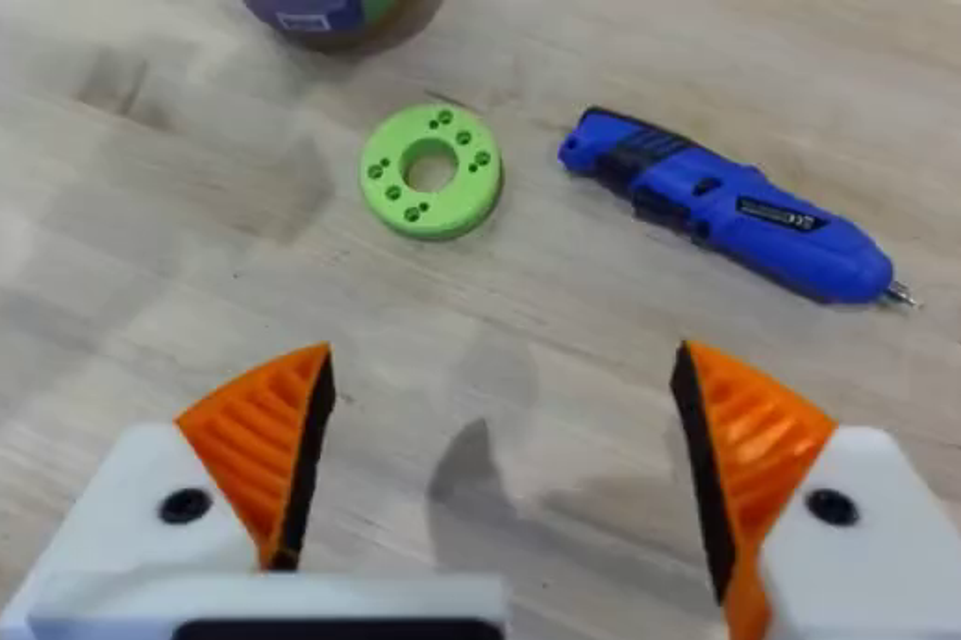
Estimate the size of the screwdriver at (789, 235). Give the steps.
Real size ~ 23.1 cm
Edges: (572, 131), (912, 295)
Size in the image = sqrt((912 - 572)**2 + (295 - 131)**2) = 377 px
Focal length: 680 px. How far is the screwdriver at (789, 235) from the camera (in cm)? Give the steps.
Depth = focal length * real size / size in the image = 680 * 23.1 / 377 = 41.7 cm
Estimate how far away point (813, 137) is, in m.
0.44
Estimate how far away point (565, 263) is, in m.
0.43
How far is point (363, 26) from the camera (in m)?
0.45
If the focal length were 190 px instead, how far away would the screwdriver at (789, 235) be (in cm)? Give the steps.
Depth = focal length * real size / size in the image = 190 * 23.1 / 377 = 11.6 cm
